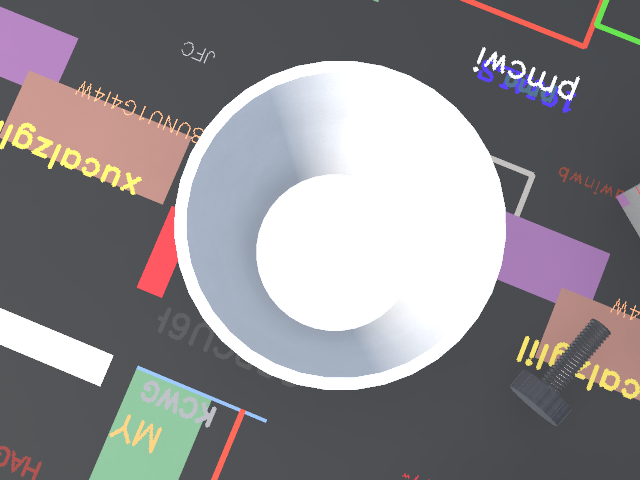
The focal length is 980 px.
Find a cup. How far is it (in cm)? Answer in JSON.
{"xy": [340, 225], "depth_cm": 32.3}
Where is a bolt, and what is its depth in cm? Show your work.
Pixel: (559, 375)
Opposite edges: (532, 407), (601, 324)
Size in pixels = √((601 − 532)² + (407 − 324)²) = 108 px
Actual size ≈ 3.5 cm
Depth = focal length × actual size / size in pixels = 980 × 3.5 / 108 = 31.8 cm
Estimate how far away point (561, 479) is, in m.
0.319
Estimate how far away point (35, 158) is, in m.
0.329
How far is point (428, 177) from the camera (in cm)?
28.4
